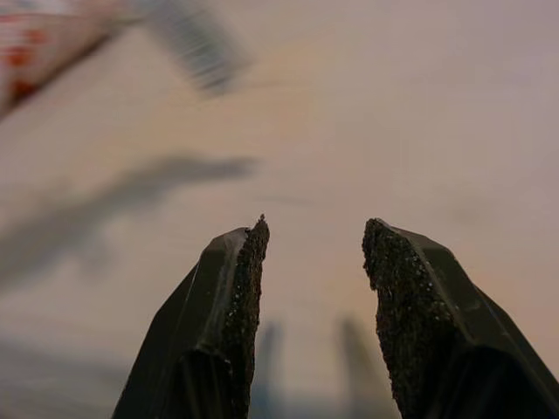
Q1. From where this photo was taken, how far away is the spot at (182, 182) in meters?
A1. 0.268

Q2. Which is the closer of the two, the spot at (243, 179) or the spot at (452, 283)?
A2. spot at (452, 283)

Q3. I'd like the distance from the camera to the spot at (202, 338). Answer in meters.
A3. 0.060

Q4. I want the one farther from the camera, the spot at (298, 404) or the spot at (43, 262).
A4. spot at (43, 262)

